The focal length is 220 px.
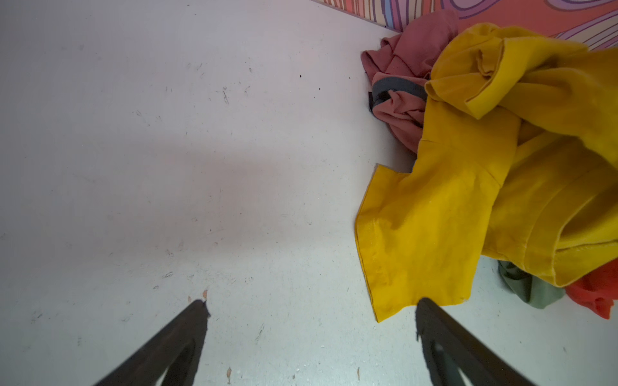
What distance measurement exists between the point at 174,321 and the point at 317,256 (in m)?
0.166

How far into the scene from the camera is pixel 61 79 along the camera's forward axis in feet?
0.665

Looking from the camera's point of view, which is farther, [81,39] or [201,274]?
[81,39]

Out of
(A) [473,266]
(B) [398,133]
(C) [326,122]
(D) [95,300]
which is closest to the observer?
(D) [95,300]

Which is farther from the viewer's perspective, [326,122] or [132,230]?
[326,122]

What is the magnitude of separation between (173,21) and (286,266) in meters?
0.300

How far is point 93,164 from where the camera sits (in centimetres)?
19.1

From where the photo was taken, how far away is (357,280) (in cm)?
24.1

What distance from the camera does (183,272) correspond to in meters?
0.190

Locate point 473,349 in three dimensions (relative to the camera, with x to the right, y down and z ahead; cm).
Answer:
(4.8, 4.4, 6.4)

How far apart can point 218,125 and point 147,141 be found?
6.8 centimetres

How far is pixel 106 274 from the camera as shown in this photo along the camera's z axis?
0.566 feet

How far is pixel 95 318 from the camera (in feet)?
0.535

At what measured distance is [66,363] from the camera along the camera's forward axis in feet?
0.498

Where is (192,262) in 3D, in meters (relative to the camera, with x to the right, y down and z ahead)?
(-0.106, 0.061, 0.194)

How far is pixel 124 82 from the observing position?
22.0cm

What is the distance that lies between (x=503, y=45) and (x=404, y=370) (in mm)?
303
